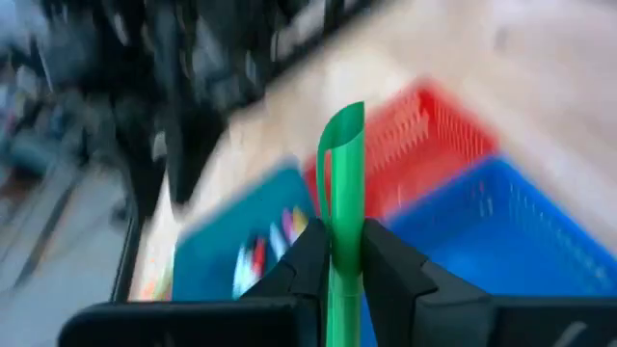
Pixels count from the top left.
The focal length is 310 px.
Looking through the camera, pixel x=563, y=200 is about 23.4 centimeters away.
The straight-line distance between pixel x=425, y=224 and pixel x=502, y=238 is 5.9 centimeters.
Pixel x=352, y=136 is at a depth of 9.9 centimeters.
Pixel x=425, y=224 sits 24.9 centimeters from the camera.
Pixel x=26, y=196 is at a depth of 427.6 centimeters.
